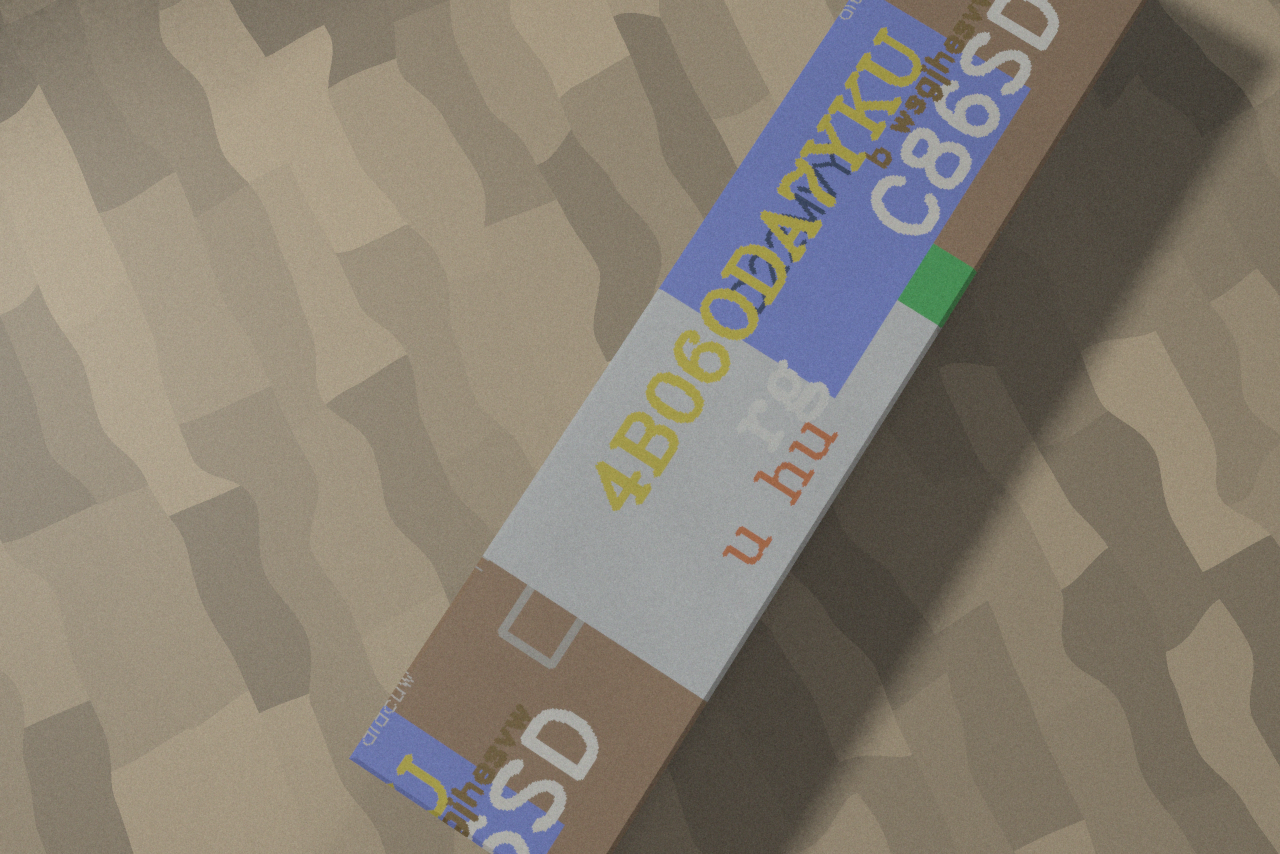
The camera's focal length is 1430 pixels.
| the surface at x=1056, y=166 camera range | 277 mm |
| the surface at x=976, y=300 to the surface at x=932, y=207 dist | 51 mm |
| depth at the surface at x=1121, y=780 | 260 mm |
